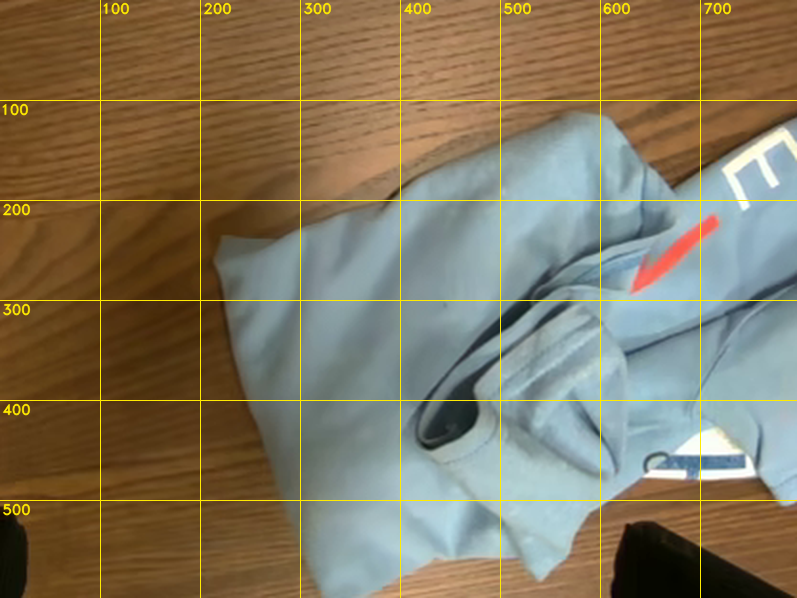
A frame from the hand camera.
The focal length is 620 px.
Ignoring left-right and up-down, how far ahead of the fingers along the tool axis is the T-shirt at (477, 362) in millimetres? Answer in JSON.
{"value_mm": 173}
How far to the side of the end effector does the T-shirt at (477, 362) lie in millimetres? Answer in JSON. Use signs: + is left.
{"left_mm": -69}
